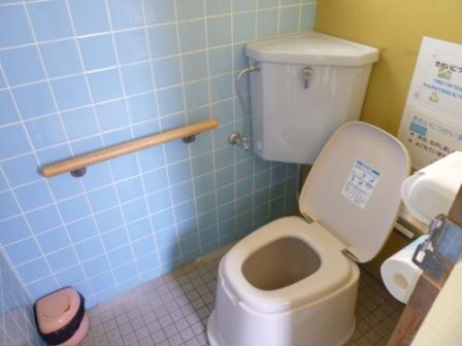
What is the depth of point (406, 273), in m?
0.603
